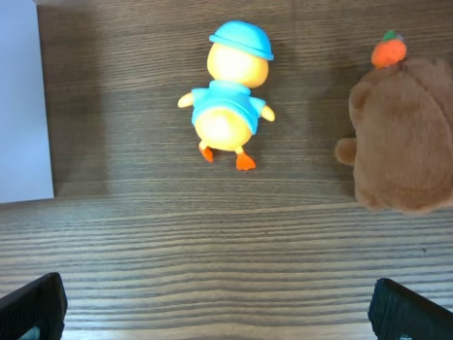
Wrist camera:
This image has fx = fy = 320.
- Which is the wider of the two in real life, the blue hat or the brown plush toy? Format: JSON
- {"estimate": "brown plush toy"}
- To reach the blue hat in this image, which way should the brown plush toy go vertically? Format: JSON
- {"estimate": "up"}
- To end up at the brown plush toy, should the blue hat be nudged left or right? Format: JSON
- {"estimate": "right"}
